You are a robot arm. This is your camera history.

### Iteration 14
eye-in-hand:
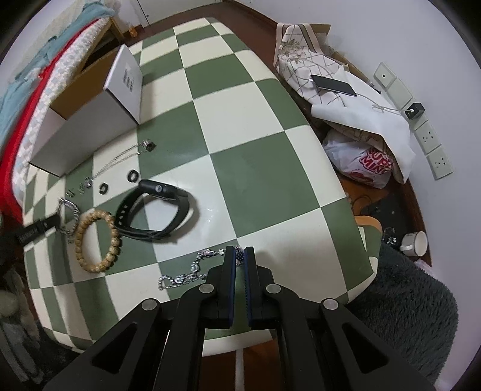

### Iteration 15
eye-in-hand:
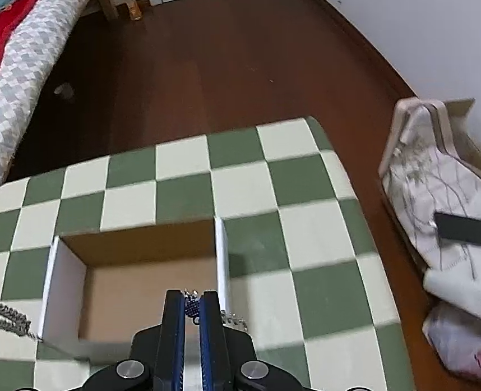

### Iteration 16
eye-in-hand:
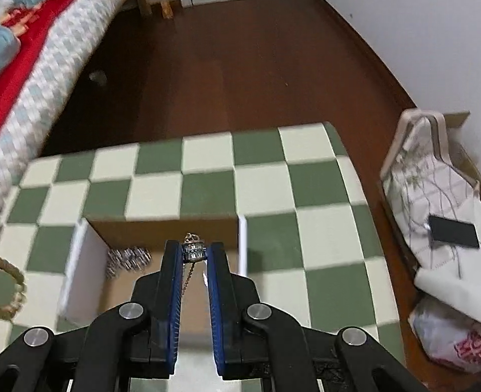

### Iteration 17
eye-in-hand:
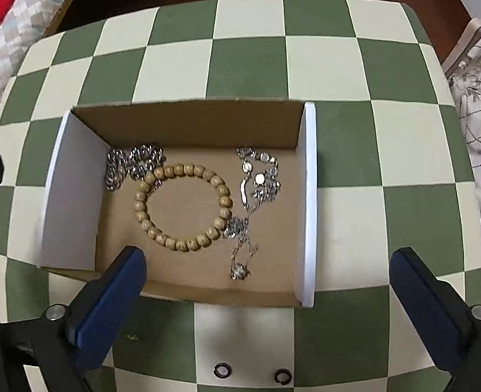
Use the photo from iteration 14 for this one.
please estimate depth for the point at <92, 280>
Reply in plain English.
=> The range from the camera to the point at <92, 280> is 5.8 inches.
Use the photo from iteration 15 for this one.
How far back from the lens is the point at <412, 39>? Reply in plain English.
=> The image puts the point at <412, 39> at a depth of 38.2 inches.
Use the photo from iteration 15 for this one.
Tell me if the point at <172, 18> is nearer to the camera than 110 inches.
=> yes
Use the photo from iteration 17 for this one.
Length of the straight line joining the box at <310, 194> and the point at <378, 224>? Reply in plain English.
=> Measured in 3D, the distance from the box at <310, 194> to the point at <378, 224> is 3.7 inches.
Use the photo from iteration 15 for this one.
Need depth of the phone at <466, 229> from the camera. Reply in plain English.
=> Along the camera's viewing axis, the phone at <466, 229> is 24.2 inches out.
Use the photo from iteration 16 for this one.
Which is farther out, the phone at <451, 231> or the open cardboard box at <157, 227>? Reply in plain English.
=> From the camera's viewpoint, the farther of the phone at <451, 231> and the open cardboard box at <157, 227> is the phone.
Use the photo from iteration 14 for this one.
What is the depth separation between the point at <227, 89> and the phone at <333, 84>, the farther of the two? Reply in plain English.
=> The phone at <333, 84> sits deeper in the scene than the point at <227, 89>, by 10.4 inches.
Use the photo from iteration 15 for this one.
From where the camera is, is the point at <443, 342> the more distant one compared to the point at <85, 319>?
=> yes
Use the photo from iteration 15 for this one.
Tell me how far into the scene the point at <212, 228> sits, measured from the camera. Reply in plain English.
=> The estimated depth of the point at <212, 228> from the camera is 13.4 inches.
